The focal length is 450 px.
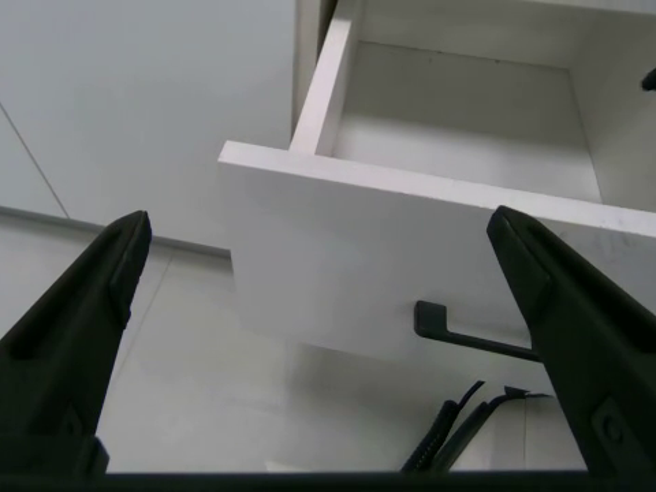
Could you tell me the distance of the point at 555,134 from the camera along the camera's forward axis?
55.6cm

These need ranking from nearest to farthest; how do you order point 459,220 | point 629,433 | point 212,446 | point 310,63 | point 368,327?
point 629,433
point 459,220
point 368,327
point 310,63
point 212,446

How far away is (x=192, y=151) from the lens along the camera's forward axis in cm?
56.6

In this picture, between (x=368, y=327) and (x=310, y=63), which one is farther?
(x=310, y=63)

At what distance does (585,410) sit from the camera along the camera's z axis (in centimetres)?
9.4

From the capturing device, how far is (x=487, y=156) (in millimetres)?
531

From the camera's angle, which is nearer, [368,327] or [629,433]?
[629,433]

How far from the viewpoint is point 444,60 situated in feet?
2.072

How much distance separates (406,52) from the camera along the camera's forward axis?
2.106 feet

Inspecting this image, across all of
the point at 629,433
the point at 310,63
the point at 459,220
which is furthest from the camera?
the point at 310,63

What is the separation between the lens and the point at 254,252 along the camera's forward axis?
306 millimetres

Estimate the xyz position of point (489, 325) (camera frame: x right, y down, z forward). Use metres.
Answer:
(0.117, 0.058, 0.327)

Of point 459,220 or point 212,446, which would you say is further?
point 212,446

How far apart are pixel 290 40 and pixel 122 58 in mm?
198

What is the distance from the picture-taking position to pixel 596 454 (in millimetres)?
90

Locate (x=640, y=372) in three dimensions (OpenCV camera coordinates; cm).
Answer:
(5.5, 2.2, 8.1)

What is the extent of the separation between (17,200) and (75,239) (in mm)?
126

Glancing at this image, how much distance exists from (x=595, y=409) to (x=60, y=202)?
0.805 m

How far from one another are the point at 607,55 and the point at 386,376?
19.94 inches

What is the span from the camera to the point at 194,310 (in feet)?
2.422

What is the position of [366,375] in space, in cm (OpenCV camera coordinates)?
(6.0, 20.0, 68.7)

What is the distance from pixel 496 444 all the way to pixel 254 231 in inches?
20.72

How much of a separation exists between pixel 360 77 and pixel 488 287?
0.415 meters
